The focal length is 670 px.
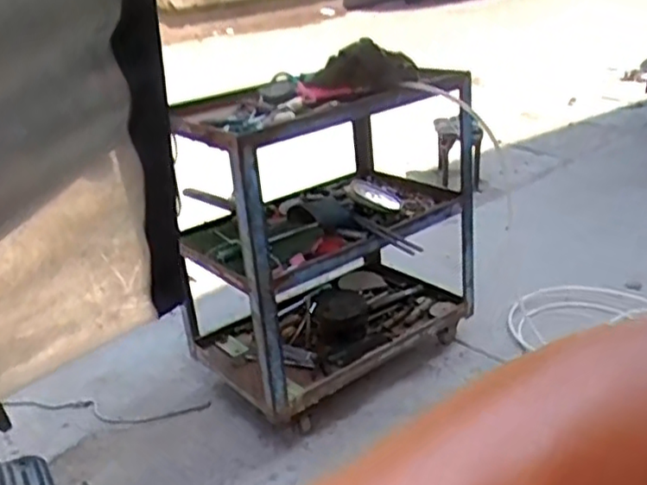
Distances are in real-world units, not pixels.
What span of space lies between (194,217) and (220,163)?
0.182 metres

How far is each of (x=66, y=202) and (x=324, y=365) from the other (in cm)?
141.2

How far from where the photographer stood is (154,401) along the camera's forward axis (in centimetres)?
174.3

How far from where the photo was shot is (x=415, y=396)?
1655 millimetres

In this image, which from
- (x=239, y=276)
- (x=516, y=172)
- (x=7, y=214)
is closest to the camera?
(x=7, y=214)

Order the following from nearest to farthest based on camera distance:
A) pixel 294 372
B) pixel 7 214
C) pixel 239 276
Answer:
pixel 7 214
pixel 239 276
pixel 294 372

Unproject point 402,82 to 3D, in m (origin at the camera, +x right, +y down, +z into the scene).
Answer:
(0.165, -0.337, 1.418)

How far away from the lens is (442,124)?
2.720 metres

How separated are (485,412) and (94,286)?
156 millimetres

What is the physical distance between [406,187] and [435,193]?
103mm

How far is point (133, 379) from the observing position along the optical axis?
1.766 metres

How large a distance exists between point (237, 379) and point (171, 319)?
383mm

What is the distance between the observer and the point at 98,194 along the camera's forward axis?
0.246m

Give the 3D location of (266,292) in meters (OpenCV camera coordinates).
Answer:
(-0.113, 0.098, 1.337)

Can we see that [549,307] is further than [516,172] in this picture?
No

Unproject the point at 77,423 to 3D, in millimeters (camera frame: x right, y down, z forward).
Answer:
(-600, 441, 1644)

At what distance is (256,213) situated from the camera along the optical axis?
1243 mm

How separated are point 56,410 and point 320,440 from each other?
25.98 inches

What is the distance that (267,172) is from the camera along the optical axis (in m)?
2.097

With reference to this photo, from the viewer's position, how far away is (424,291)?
1.813 metres

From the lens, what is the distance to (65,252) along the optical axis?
0.244 metres

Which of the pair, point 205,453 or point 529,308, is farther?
point 529,308

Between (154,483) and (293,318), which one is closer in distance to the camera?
(154,483)
